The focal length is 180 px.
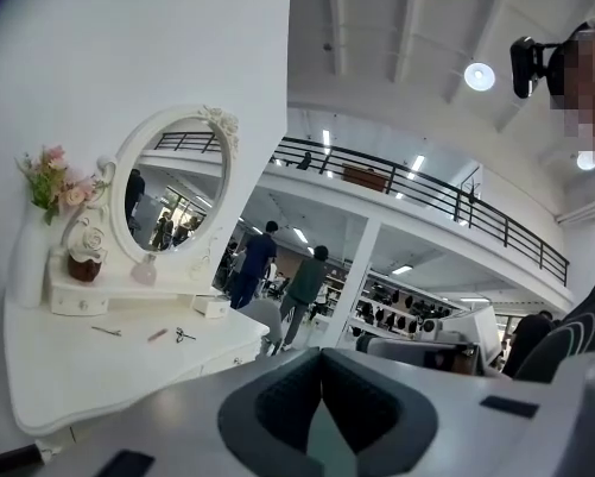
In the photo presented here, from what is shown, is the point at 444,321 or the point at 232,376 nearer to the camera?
the point at 232,376

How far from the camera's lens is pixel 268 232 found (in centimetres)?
300.7

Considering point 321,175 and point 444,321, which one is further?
point 321,175

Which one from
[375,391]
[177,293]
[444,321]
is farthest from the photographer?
[177,293]

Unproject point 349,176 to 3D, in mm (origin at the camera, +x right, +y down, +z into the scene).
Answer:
(930, -1144, 3126)

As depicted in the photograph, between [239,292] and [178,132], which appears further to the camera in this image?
[178,132]

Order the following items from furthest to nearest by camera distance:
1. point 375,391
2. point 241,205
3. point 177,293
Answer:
1. point 241,205
2. point 177,293
3. point 375,391

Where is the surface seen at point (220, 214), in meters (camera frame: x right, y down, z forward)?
(-0.398, -0.126, 0.905)

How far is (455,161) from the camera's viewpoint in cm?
330.0

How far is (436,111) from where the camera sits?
8.998 ft

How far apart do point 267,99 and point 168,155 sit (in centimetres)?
523.9

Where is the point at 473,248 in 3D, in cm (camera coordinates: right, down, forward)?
(298.5, 8.4, 223.6)

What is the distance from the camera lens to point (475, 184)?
281.4 cm

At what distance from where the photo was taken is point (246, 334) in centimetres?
73.4

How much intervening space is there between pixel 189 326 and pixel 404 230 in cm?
291.9

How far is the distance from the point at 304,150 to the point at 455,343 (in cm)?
395.2

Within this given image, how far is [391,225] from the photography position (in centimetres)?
261.5

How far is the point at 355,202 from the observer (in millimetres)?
2821

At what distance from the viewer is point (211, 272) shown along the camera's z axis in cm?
97.7

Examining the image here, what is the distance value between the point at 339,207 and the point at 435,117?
307.6cm

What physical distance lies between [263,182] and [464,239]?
371.3 cm

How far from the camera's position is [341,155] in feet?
11.33

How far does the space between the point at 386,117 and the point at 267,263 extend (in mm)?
4042
